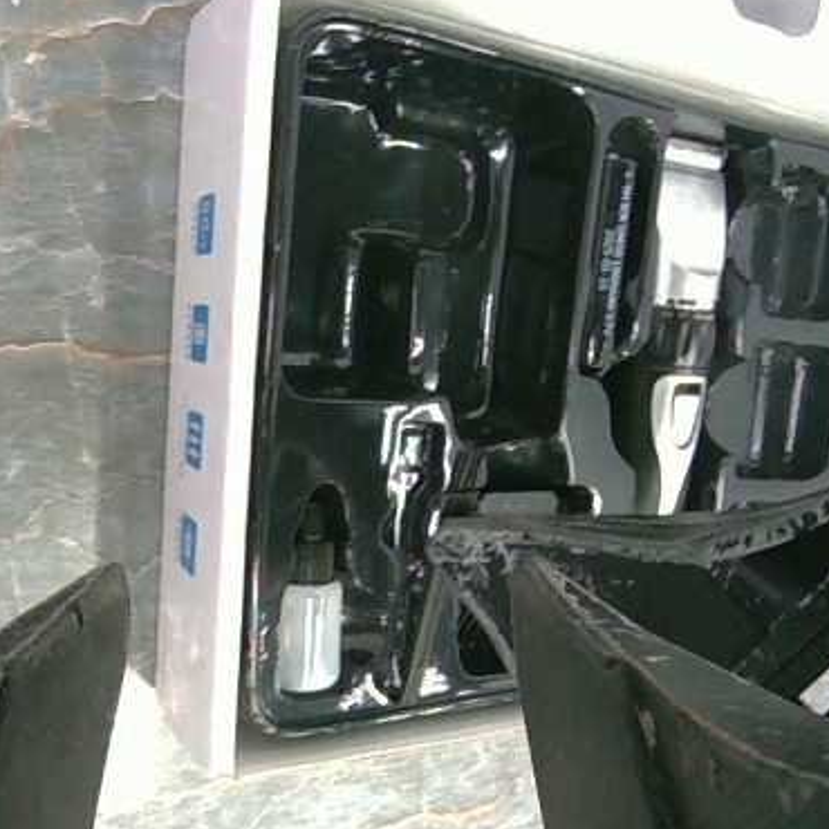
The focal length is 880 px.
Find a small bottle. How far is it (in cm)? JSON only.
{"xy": [308, 630], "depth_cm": 24.9}
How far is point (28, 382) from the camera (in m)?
0.252
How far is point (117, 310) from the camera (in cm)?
26.0
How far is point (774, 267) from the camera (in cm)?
31.5
